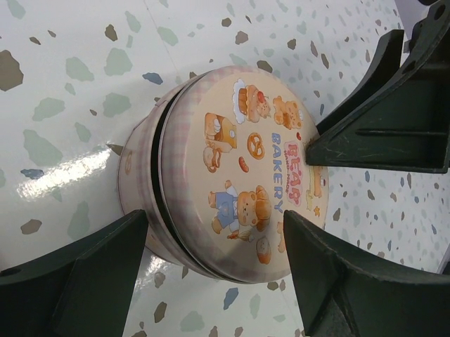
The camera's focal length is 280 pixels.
Would a move to the left bring the gripper in line with the lid at x=238, y=131? no
What forward distance along the gripper's axis separates the fingertips from the lid at x=238, y=131 in centimeters? Number only. 4
